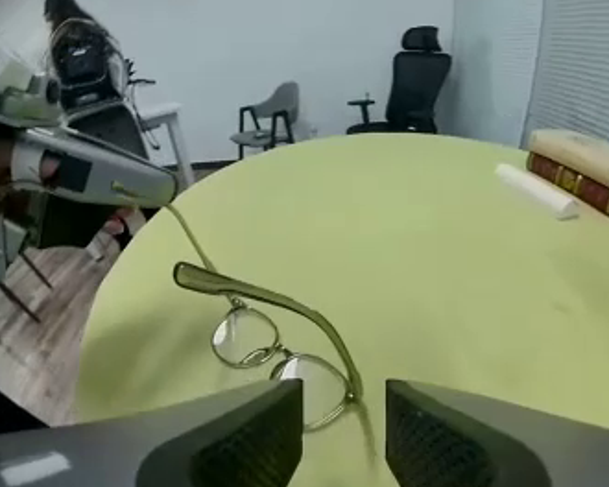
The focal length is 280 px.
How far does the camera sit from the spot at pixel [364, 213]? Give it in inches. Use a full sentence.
The spot at pixel [364, 213] has a depth from the camera of 15.2 inches.
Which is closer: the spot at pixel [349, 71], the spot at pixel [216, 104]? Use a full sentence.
The nearer to the camera, of the spot at pixel [349, 71] and the spot at pixel [216, 104], is the spot at pixel [349, 71].
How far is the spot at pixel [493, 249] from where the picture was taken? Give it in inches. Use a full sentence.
The distance between the lens and the spot at pixel [493, 249] is 11.5 inches.
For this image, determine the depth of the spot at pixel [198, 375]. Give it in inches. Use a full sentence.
The distance from the camera to the spot at pixel [198, 375] is 8.2 inches.
